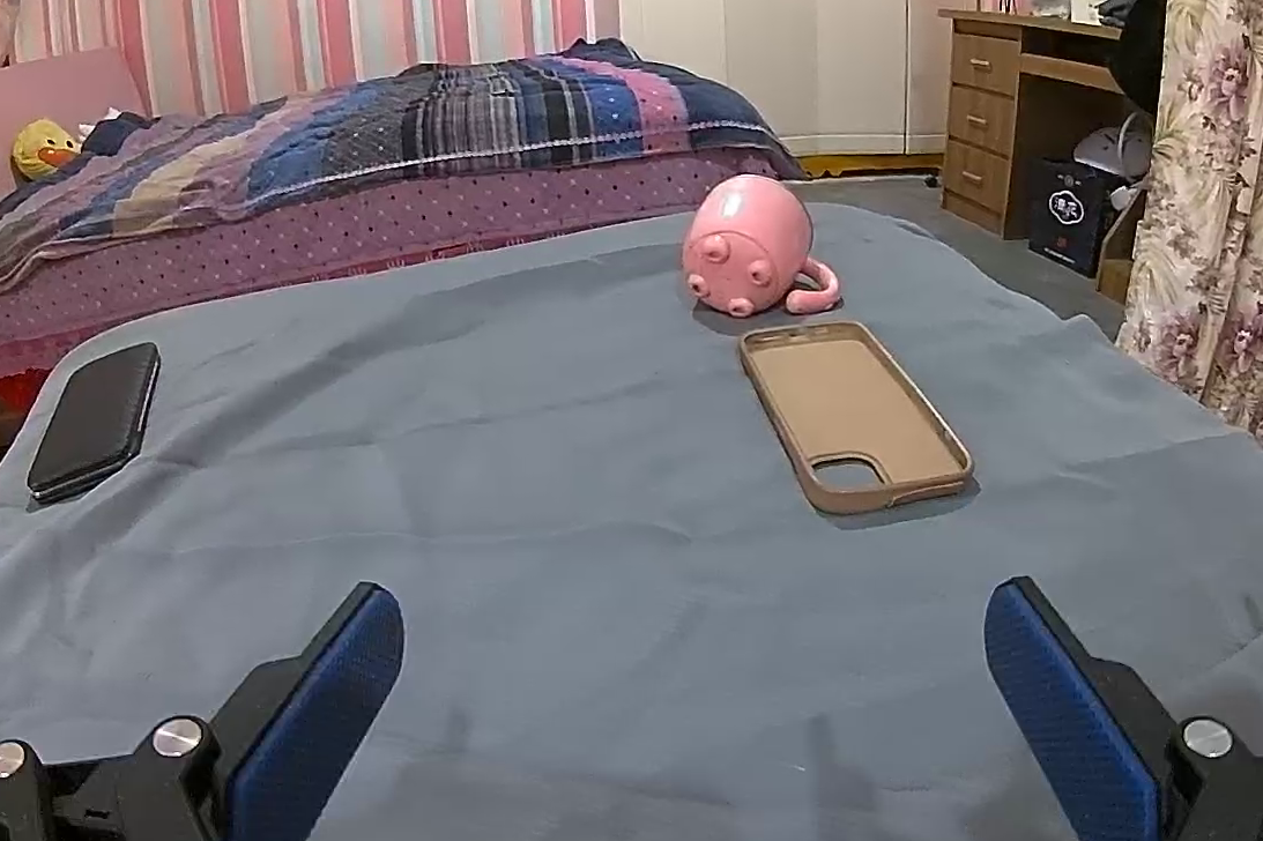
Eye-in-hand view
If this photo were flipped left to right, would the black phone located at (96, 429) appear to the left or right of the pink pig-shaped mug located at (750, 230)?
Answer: right
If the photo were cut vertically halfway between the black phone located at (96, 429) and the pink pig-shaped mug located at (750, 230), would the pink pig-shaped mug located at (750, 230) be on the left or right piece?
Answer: right
